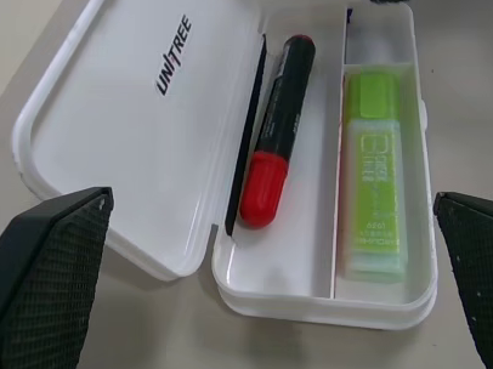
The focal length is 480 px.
pixel of the light green marker ... [374, 172]
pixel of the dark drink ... dark drink not found
